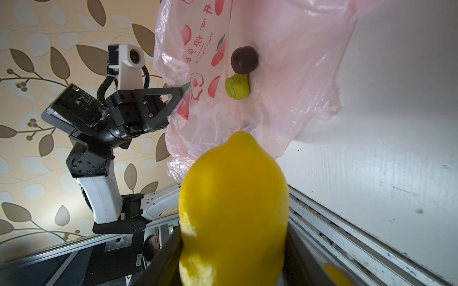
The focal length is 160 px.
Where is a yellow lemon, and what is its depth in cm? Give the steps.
Pixel: (233, 198)
Endpoints: (179, 208), (288, 208)
Size in pixels = 288 - 179 = 109 px
Physical size ≈ 5.3 cm
Distance from the camera = focal length × physical size / size in pixels = 160 × 5.3 / 109 = 7.8 cm
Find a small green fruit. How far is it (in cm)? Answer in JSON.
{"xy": [237, 86], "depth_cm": 40.8}
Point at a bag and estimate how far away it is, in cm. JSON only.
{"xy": [297, 74], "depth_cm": 25.7}
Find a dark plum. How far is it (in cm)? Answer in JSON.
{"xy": [243, 58], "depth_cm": 35.1}
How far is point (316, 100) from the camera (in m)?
0.229
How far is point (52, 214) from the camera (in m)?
0.657
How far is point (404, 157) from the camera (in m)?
0.145
